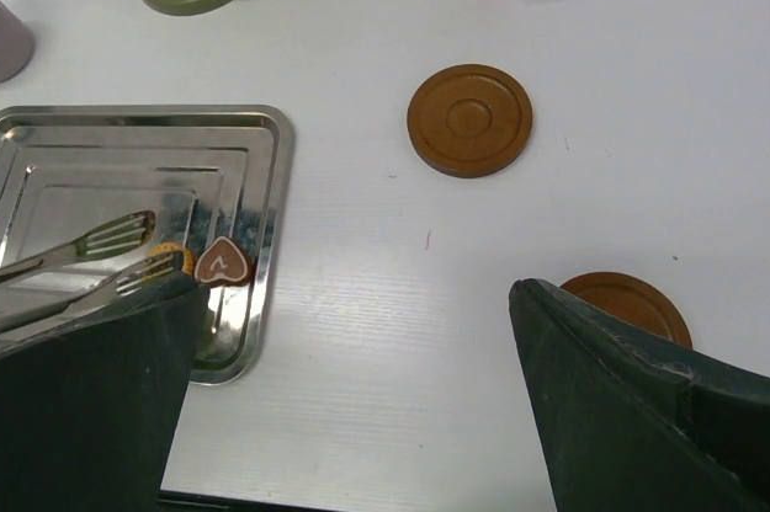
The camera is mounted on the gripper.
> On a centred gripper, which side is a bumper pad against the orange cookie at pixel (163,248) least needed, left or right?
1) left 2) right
2)
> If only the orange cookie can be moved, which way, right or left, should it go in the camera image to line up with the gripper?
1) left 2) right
2)
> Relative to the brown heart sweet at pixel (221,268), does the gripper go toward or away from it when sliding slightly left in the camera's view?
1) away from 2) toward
2)
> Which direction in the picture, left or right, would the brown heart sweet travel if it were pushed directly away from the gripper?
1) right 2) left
2)
